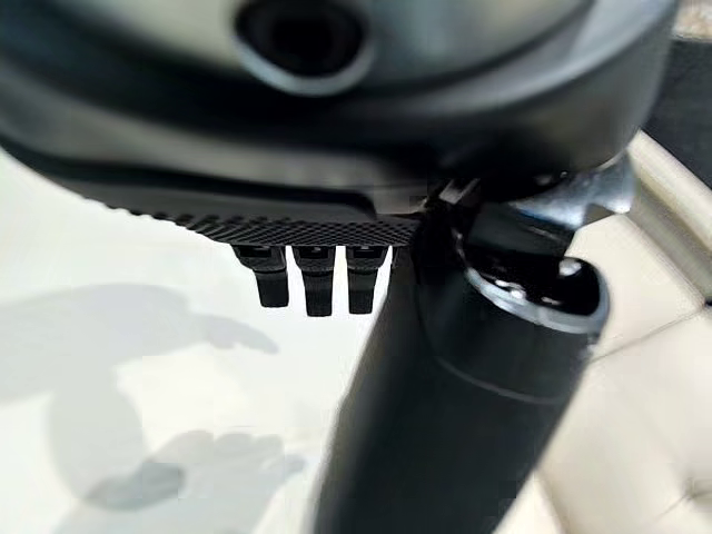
In camera coordinates, pixel <505, 389> has a depth of 6.1 centimetres.
From the lens, pixel <230, 185> is about 5.8 centimetres away.
Pixel <89, 295> is at a depth of 20.9 centimetres.
The camera sees pixel <184, 70> at a depth of 4.2 centimetres.
The camera sees pixel <149, 457> at a depth of 17.8 centimetres.
Pixel <437, 193> appears at a camera distance of 6.4 centimetres.
From the viewpoint of this photo, pixel <368, 228> is 7.7 centimetres away.
